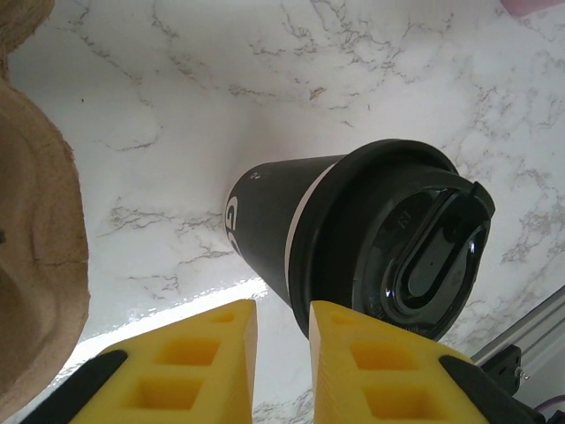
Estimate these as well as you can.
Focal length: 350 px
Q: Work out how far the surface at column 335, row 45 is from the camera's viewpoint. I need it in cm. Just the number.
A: 23.3
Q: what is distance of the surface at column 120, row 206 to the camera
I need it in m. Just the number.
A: 0.181
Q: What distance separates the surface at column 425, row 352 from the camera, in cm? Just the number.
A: 6.5
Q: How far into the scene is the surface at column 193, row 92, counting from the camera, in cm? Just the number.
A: 19.1
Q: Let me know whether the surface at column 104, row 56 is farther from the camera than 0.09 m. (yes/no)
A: Yes.
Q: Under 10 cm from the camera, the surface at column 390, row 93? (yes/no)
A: No.
